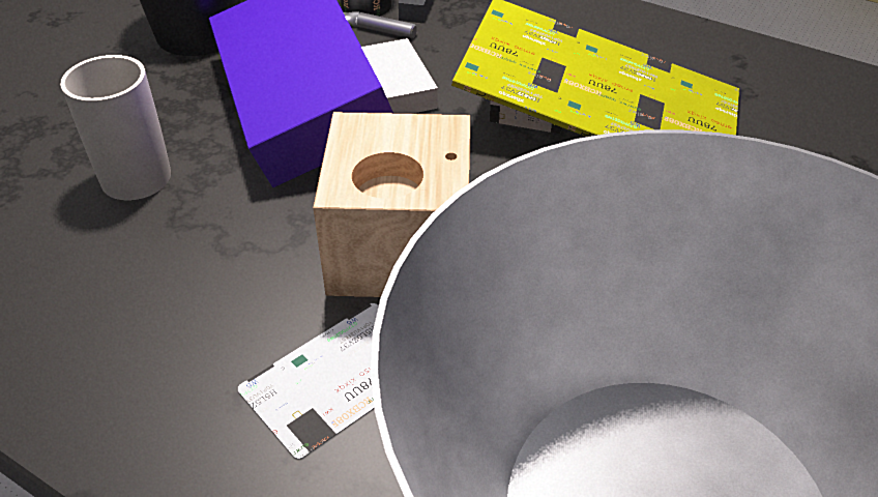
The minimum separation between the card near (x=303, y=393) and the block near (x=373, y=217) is 5 millimeters.
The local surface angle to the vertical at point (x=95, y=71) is 0 degrees.
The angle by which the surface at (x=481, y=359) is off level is 63 degrees.
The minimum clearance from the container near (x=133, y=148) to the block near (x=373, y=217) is 110 millimeters.
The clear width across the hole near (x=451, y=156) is 6 millimeters.
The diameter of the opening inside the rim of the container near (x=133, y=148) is 41 millimeters.
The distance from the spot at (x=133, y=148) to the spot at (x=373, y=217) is 168 millimeters.
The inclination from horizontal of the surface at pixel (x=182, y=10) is 84 degrees.
